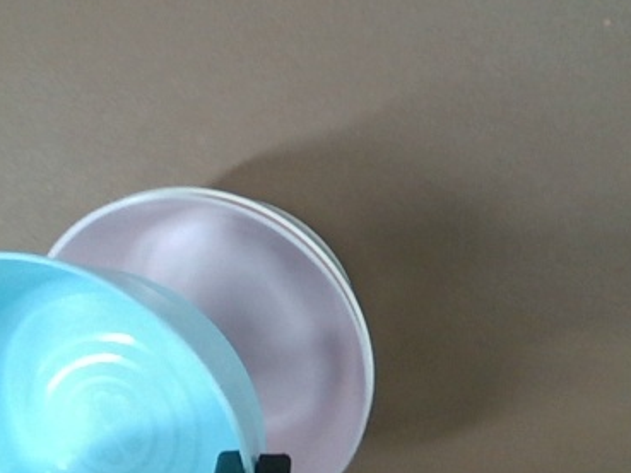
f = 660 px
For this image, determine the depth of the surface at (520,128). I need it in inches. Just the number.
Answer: 9.0
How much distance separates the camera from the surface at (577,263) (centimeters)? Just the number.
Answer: 23.5
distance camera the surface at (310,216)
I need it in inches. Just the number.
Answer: 9.8
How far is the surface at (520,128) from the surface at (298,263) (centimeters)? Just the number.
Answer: 9.0
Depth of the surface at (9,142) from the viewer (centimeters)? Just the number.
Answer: 26.7
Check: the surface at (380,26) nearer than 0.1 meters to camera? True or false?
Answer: False.
